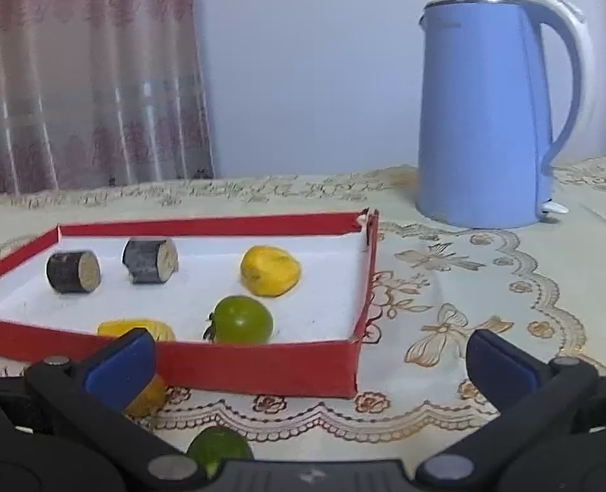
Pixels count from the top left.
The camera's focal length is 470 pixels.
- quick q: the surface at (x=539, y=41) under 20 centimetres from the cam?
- no
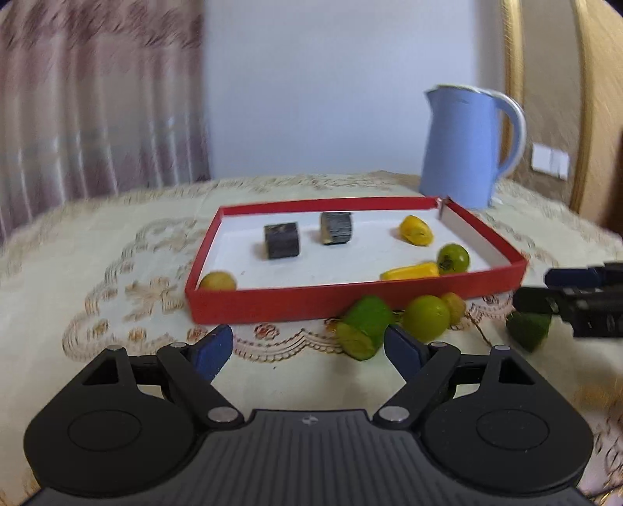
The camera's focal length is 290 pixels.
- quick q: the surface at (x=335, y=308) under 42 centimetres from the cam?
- yes
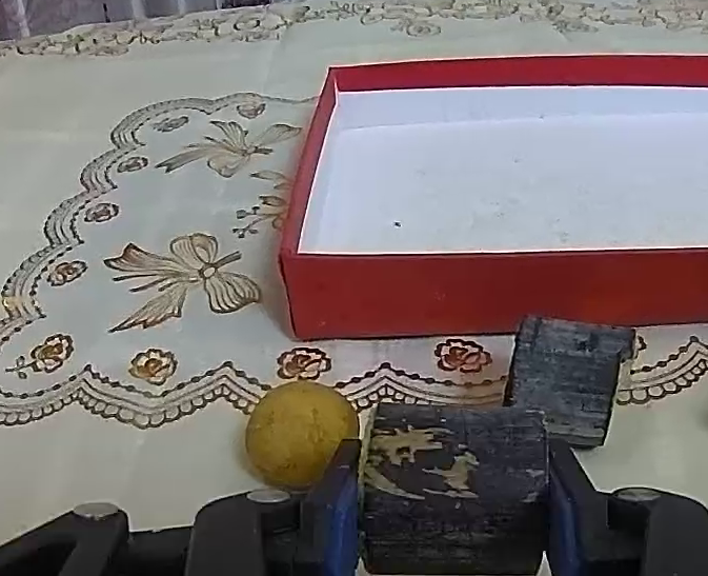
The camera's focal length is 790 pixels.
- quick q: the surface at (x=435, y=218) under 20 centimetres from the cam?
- no
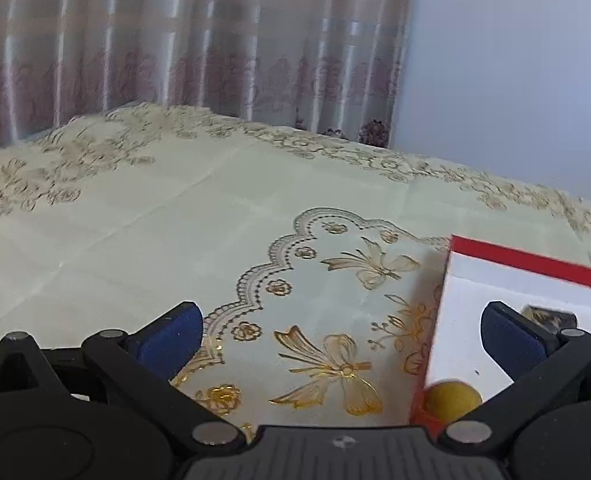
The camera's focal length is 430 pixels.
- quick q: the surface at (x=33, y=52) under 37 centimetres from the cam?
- no
